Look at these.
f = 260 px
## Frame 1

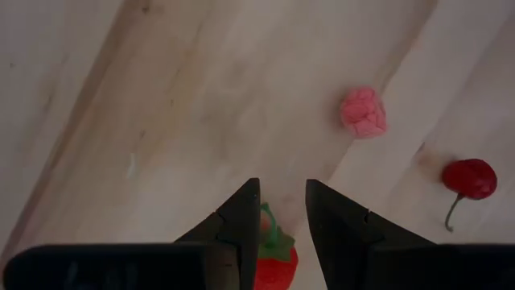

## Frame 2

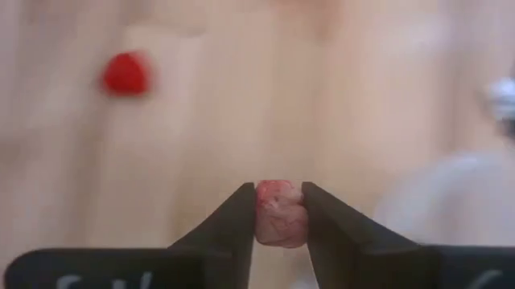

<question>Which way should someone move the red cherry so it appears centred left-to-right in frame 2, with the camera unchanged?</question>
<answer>right</answer>
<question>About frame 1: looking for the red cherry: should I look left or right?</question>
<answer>right</answer>
